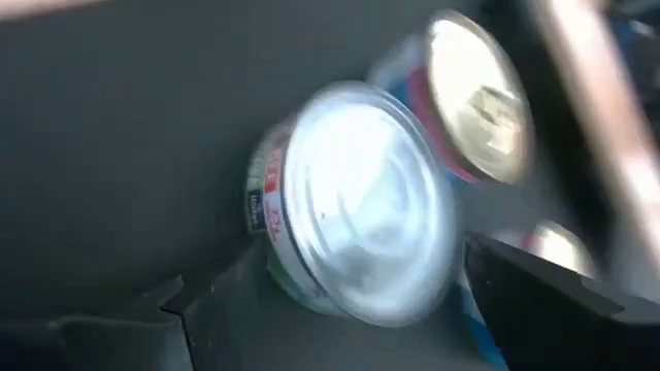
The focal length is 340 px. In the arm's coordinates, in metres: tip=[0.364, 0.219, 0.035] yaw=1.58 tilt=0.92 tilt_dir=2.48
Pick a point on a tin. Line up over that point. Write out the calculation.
Tin: pixel (358, 204)
Spot straight below the gripper: (362, 244)
Offset right in the picture ≈ -0.002 m
Offset up in the picture ≈ 0.013 m
Picture right, in the arm's axes = (cos(yaw), sin(yaw)) = (cos(1.58), sin(1.58)) = (-0.009, 1.000)
Picture up, in the arm's axes = (-sin(yaw), cos(yaw)) = (-1.000, -0.009)
Move = offset right * picture right + offset up * picture up = -0.002 * (-0.009, 1.000) + 0.013 * (-1.000, -0.009) = (-0.013, -0.002) m
Goal = tip + move = (0.364, 0.219) + (-0.013, -0.002) = (0.351, 0.217) m
Length of the move = sqrt((-0.013)^2 + (-0.002)^2) = 0.013 m
Lined up before the move (within 0.02 m)? 0.013 < 0.02, so yes
